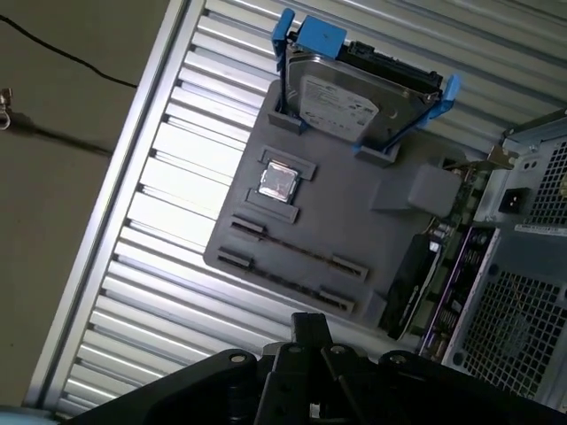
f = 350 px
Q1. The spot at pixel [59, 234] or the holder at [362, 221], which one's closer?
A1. the holder at [362, 221]

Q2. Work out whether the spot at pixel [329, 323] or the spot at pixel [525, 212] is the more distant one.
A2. the spot at pixel [329, 323]

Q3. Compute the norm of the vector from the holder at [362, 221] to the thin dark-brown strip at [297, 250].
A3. about 7.3 centimetres

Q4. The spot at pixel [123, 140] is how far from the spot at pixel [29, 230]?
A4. about 103.8 centimetres

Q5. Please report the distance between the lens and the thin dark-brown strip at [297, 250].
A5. about 35.8 centimetres

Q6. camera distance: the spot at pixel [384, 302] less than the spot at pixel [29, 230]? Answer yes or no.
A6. yes

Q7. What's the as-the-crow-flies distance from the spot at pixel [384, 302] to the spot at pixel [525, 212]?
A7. about 14.8 centimetres

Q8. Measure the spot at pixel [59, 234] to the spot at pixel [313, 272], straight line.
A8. about 108.8 centimetres

